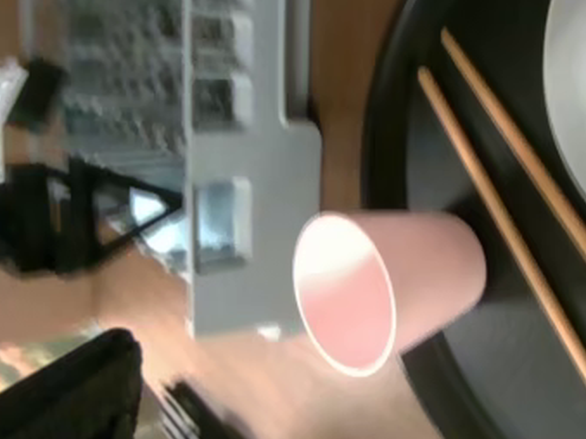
Suppose two grippers wait at opposite side edges of the image. Which one, right or left, has the longer reach to the pink cup at (388, 265)?

Left

For someone facing the lens head-on, which arm, right or left, could reach the pink cup at (388, 265) without crossing their body?

Left

